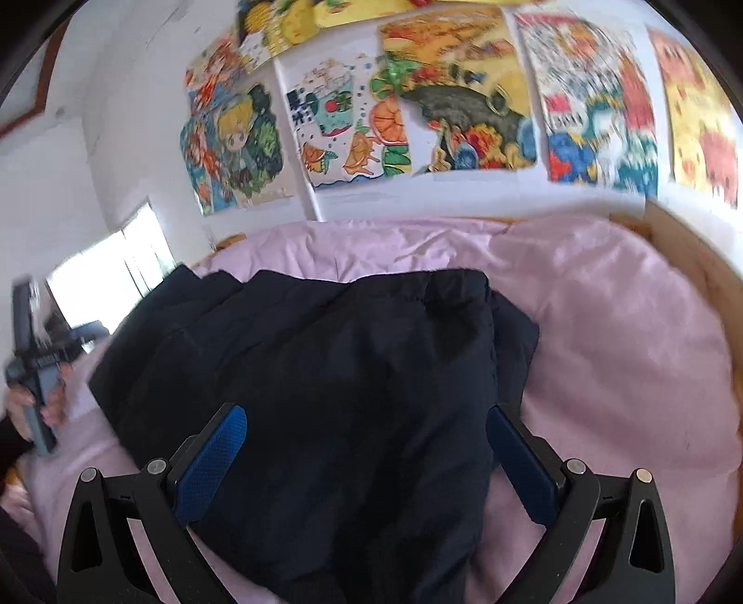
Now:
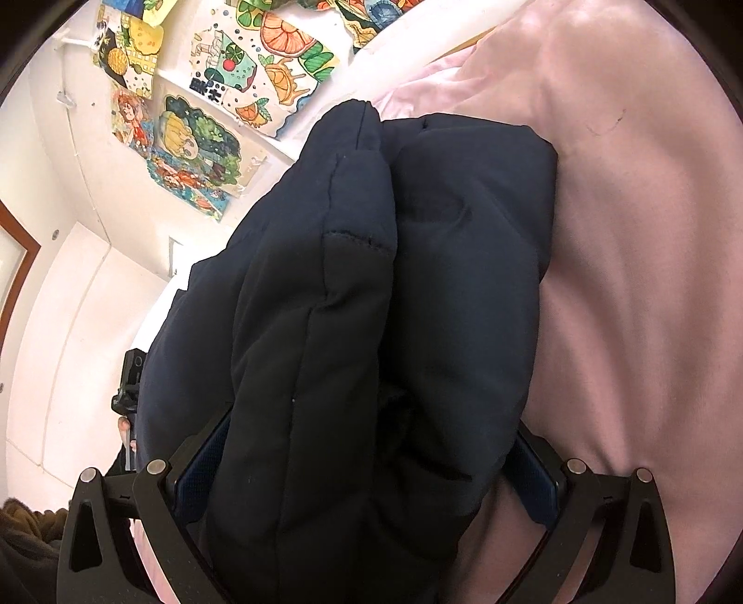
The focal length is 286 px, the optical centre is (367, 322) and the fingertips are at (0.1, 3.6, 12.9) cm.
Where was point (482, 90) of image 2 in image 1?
[510, 276]
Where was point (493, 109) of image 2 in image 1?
[517, 296]
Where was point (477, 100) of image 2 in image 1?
[507, 282]
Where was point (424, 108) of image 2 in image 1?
[466, 261]
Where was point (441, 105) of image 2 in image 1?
[479, 268]
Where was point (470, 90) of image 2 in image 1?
[502, 270]
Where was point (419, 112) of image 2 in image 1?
[460, 261]
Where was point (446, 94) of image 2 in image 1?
[485, 263]
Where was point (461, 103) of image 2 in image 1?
[495, 277]
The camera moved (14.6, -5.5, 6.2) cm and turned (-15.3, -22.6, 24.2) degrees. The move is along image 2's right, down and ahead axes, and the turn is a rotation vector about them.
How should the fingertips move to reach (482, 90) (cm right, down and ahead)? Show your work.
In image 1: (510, 276)
Lens distortion: large, but it mostly cancels out here
Corrected for the turn = (510, 276) rotated by (15.3, 22.6, -24.2) degrees = (657, 40)
Disparity in x = 657 − 482 = 175 px
Pixels from centre = 657 − 367 = 290 px
Depth = (focal length × move right − pixels from centre × move ahead) / disparity = (286 × 14.6 − 290 × 6.2) / 175 = (4175.6 − 1798) / 175 = 2377.6 / 175 = 13.6 cm
Right of the camera ≈ 7.9 cm
Down from the camera ≈ -15.9 cm
From the fingertips = (right, down, depth) − fingertips = (7.9, -15.9, 13.6) − (0.1, 3.6, 12.9) = (7.8, -19.5, 0.7) cm
Between the fingers? no
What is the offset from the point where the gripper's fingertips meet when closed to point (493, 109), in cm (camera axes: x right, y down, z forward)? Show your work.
In image 1: (517, 296)
Lens distortion: large, but it mostly cancels out here
Corrected for the turn = (517, 296) rotated by (15.3, 22.6, -24.2) degrees = (679, 64)
Disparity in x = 679 − 493 = 186 px
Pixels from centre = 679 − 367 = 312 px
Depth = (focal length × move right − pixels from centre × move ahead) / disparity = (286 × 14.6 − 312 × 6.2) / 186 = (4175.6 − 1934.4) / 186 = 2241.2 / 186 = 12.0 cm
Right of the camera ≈ 7.3 cm
Down from the camera ≈ -12.4 cm
From the fingertips = (right, down, depth) − fingertips = (7.3, -12.4, 12.0) − (0.1, 3.6, 12.9) = (7.2, -16.0, -0.9) cm
Between the fingers? no
